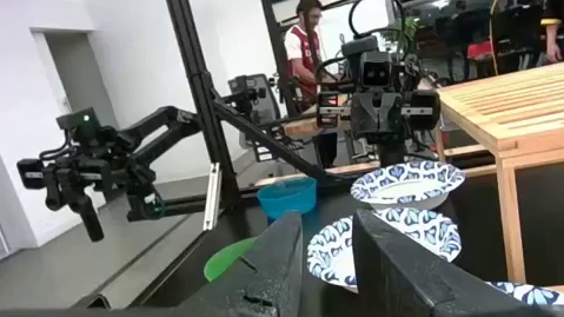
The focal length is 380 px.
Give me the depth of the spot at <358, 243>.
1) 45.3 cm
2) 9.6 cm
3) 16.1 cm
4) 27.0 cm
2
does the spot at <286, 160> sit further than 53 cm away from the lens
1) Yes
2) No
1
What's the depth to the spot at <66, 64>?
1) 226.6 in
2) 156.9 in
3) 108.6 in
2
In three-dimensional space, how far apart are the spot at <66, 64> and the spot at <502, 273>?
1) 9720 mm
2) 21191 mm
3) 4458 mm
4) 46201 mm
3
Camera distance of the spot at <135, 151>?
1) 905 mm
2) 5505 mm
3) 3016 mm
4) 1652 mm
1
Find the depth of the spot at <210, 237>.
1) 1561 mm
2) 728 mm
2
